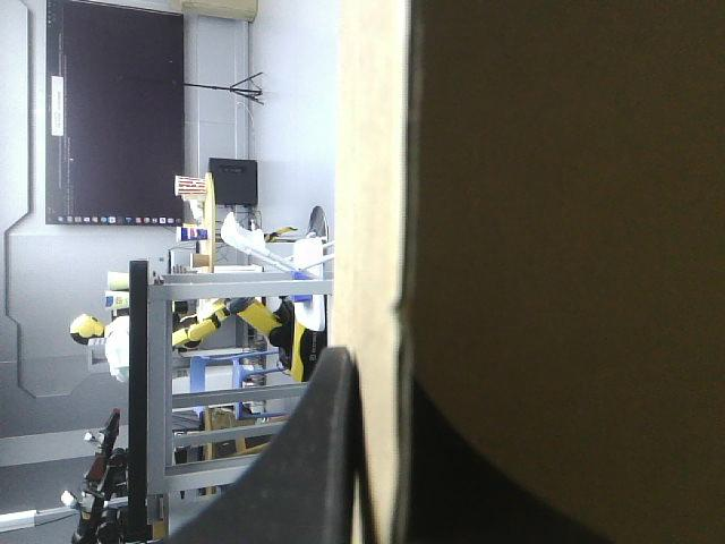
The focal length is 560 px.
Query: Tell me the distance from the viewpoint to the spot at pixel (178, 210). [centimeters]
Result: The spot at pixel (178, 210) sits about 415.1 cm away.
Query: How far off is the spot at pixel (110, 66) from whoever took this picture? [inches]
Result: About 158.3 in from the camera.
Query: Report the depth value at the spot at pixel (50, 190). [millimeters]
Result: The camera is 3882 mm from the spot at pixel (50, 190).
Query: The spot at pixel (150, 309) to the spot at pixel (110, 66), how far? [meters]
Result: Just about 3.487 m.
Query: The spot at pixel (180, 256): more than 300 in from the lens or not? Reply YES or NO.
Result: NO.
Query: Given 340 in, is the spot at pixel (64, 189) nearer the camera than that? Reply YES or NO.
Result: YES.
